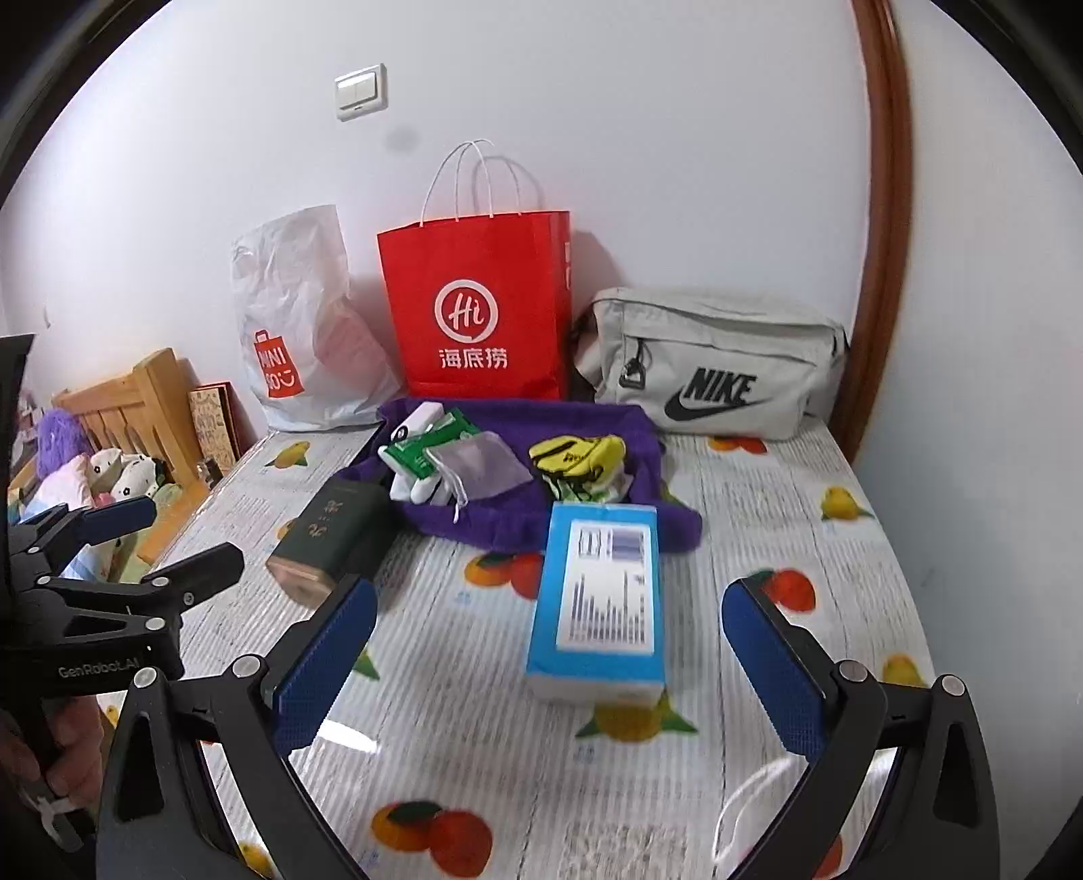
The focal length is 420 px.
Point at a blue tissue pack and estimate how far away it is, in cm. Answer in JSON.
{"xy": [595, 640], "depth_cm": 25.1}
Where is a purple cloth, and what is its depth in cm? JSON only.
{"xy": [513, 520], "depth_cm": 37.3}
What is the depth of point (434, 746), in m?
0.238
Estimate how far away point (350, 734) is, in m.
0.238
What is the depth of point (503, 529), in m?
0.373
